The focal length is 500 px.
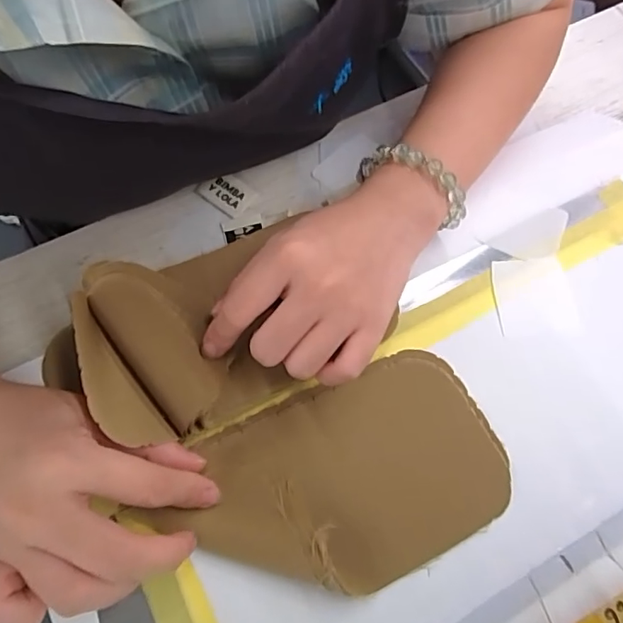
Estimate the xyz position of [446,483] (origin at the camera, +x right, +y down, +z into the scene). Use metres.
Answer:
(0.070, 0.089, 0.258)

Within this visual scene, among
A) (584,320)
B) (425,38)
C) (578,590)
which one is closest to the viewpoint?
(578,590)

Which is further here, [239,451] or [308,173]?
[308,173]

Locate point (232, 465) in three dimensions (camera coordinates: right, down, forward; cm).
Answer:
(-4.1, 8.0, 25.8)

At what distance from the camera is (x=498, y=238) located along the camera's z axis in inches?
12.29

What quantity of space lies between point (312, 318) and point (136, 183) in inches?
6.35

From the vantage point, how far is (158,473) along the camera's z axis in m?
0.219

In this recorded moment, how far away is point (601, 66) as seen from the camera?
0.412m

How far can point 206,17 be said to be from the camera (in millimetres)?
231

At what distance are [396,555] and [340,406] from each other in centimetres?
7.8

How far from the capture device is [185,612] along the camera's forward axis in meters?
0.234

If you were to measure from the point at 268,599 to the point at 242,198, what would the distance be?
24.2cm

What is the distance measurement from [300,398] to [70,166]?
17.9cm

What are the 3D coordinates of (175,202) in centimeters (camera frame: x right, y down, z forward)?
(-9.4, -7.5, 34.5)

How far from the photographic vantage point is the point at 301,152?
1.199 ft

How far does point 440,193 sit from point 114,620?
27.2 cm

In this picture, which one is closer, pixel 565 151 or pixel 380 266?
pixel 380 266

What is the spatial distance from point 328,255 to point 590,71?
13.03 inches

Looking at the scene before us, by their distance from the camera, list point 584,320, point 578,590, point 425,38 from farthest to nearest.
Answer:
point 425,38
point 584,320
point 578,590

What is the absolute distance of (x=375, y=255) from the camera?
0.254m

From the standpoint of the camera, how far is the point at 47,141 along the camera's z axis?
24.9 centimetres

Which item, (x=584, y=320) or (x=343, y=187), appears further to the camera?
(x=343, y=187)

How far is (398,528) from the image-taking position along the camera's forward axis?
0.816ft
